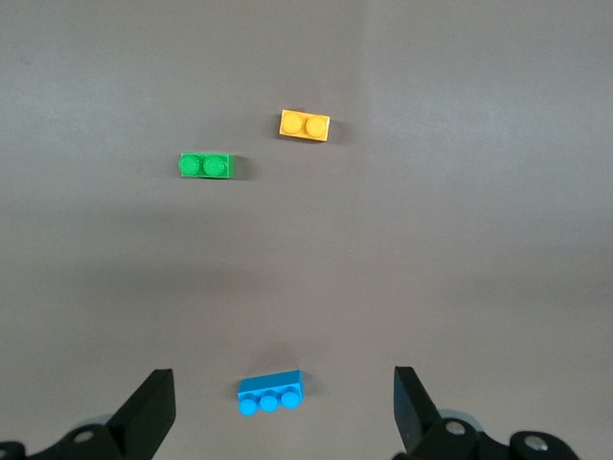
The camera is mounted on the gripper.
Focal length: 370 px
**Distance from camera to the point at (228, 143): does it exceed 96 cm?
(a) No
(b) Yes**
a

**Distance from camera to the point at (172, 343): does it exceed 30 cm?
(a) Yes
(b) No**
a

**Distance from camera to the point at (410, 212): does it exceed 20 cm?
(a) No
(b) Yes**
b

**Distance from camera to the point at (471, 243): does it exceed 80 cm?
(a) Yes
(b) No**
b

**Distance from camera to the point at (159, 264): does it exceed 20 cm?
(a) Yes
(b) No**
a

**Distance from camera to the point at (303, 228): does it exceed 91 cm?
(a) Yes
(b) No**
b

